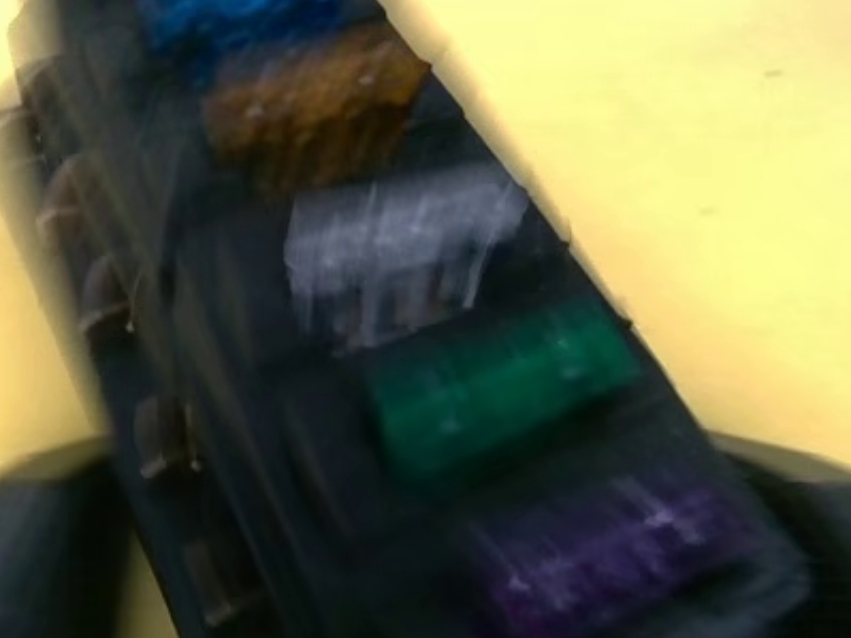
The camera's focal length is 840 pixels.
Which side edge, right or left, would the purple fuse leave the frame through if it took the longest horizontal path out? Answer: Left.
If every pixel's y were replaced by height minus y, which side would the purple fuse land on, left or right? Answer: Right.
